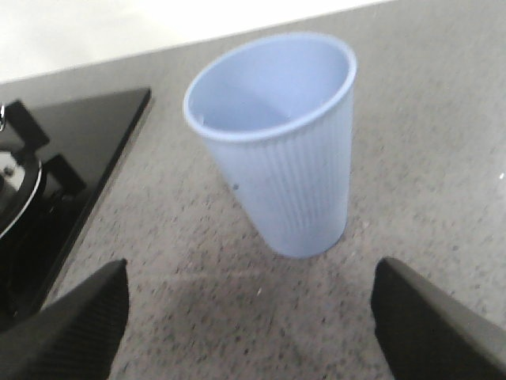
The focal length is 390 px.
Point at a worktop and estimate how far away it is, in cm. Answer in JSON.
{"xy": [427, 119], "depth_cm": 29.5}
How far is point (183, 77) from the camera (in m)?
0.449
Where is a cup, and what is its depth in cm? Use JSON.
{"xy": [277, 142], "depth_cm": 16.0}
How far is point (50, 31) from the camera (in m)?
0.514
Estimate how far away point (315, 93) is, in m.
0.216
